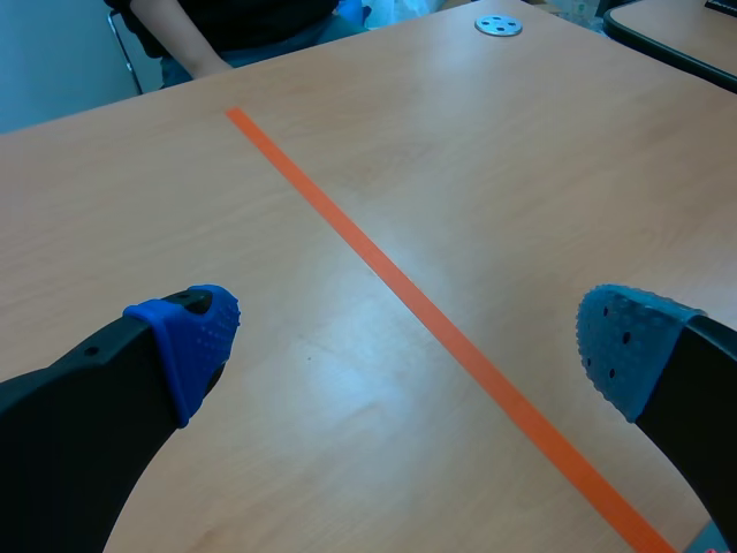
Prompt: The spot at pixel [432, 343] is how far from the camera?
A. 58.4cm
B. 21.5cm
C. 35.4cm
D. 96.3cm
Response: C.

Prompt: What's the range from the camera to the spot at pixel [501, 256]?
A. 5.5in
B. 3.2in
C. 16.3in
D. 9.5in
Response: C.

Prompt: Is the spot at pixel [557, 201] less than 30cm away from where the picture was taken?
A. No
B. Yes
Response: A.

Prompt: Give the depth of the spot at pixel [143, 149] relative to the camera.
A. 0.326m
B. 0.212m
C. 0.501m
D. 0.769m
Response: C.

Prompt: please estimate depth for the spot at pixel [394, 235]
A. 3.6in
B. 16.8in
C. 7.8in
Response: B.

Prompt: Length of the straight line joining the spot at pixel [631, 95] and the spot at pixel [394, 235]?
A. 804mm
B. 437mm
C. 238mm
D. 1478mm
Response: B.

